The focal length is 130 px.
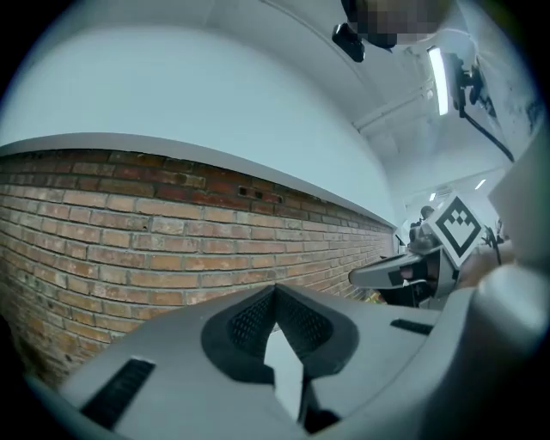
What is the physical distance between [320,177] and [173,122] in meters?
0.666

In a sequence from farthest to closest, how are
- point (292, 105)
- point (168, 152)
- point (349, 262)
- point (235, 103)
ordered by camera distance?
point (349, 262) → point (292, 105) → point (235, 103) → point (168, 152)

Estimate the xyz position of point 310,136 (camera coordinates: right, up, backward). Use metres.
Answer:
(0.217, 0.509, -0.680)

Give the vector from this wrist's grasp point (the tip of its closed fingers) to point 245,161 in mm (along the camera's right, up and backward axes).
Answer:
(-108, 262, -310)

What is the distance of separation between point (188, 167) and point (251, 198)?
0.930 feet

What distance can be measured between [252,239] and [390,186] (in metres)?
3.516

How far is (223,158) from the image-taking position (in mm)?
399

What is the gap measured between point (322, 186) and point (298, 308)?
64.9cm

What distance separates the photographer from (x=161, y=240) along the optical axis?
344 millimetres

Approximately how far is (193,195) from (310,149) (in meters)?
0.612

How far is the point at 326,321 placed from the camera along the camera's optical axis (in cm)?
5.1

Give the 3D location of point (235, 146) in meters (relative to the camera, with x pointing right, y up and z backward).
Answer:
(-0.129, 0.252, -0.392)

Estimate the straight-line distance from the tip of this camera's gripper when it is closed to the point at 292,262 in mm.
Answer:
536

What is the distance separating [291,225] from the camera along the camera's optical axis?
25.79 inches

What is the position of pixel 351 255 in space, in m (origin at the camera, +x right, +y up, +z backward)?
(0.648, -0.288, -0.973)

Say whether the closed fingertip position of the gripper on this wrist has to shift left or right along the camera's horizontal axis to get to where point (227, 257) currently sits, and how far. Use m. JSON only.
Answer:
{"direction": "left", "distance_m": 0.182}

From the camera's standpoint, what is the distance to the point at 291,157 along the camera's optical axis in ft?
1.765

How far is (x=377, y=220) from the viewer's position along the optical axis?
57.50 inches

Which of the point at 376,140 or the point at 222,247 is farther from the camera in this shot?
the point at 376,140

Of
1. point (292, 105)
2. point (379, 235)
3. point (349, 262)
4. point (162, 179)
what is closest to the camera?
point (162, 179)

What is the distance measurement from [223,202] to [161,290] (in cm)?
38.1

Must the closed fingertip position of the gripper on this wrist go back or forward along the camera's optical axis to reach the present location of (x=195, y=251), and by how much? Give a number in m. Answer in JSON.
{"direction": "forward", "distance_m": 0.289}

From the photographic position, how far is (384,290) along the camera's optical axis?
0.439 ft

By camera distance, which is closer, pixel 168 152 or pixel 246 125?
pixel 168 152

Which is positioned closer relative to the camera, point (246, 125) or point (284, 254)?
point (246, 125)

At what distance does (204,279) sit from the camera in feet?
1.298

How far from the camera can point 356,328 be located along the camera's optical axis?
0.133 feet
